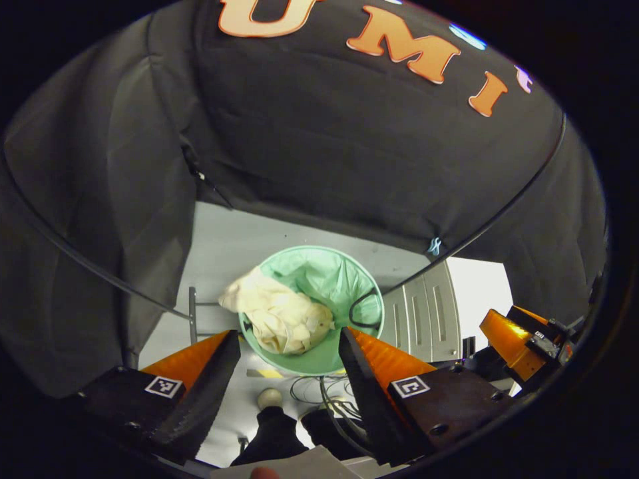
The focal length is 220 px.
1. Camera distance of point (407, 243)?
Maybe 1.436 metres.
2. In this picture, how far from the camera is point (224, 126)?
About 0.711 metres from the camera.
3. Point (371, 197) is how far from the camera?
I'd estimate 1.086 metres.
